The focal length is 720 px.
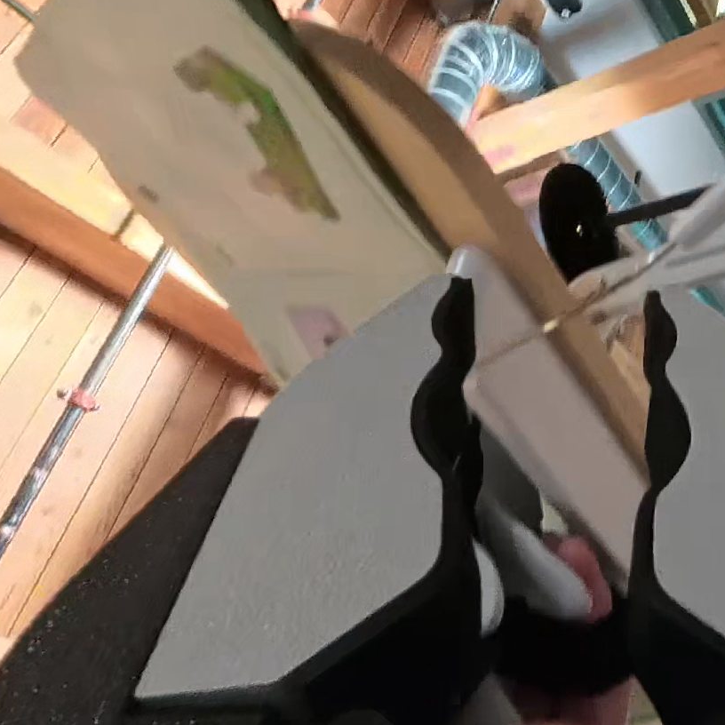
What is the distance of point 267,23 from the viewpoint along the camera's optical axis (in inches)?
5.98

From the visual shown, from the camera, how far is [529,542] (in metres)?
0.19

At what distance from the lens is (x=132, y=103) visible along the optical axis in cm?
23.4

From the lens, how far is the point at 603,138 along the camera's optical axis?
4.25 metres

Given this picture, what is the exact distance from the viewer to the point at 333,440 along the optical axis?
0.304 ft

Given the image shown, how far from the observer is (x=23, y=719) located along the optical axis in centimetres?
7.0

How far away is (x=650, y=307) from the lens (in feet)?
0.35

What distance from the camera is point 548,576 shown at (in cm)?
18.1

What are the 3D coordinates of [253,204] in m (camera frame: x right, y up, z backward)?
(-0.028, 0.048, -0.230)

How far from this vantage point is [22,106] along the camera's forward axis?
2741 millimetres
